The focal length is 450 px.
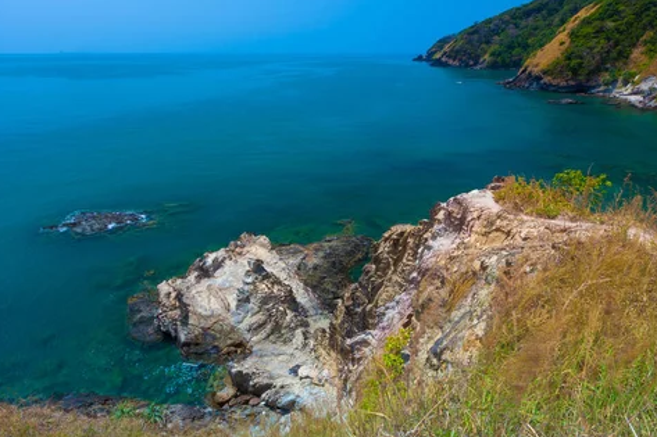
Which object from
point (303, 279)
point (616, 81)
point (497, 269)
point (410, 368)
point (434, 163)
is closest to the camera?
point (410, 368)

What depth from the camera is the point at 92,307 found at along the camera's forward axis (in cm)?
1738

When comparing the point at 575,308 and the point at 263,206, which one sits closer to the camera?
the point at 575,308

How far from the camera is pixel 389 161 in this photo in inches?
1385

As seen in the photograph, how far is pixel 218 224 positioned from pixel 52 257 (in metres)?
7.63

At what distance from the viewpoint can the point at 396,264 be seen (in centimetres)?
1526

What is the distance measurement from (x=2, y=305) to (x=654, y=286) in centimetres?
2044

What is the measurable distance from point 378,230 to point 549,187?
11.2m

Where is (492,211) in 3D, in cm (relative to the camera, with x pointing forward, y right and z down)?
(1183, 436, -19)

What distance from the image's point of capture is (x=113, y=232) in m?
23.2

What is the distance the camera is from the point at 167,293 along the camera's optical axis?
53.9 ft

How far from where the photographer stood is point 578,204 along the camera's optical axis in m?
11.3

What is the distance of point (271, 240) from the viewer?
73.0 feet

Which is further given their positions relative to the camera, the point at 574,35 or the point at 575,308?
the point at 574,35

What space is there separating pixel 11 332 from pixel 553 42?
8190 centimetres

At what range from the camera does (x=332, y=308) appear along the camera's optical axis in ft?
53.6

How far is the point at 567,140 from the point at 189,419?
39468 mm

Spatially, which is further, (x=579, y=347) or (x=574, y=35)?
(x=574, y=35)

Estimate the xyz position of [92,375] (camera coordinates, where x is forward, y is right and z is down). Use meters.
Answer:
(14.11, -7.12, 4.73)

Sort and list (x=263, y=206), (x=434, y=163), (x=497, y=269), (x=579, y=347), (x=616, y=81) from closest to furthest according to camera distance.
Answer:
(x=579, y=347)
(x=497, y=269)
(x=263, y=206)
(x=434, y=163)
(x=616, y=81)

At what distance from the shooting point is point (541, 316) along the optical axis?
17.5 feet

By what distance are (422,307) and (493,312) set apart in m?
3.59

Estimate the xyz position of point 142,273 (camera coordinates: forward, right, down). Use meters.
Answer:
(19.46, -7.85, 2.33)
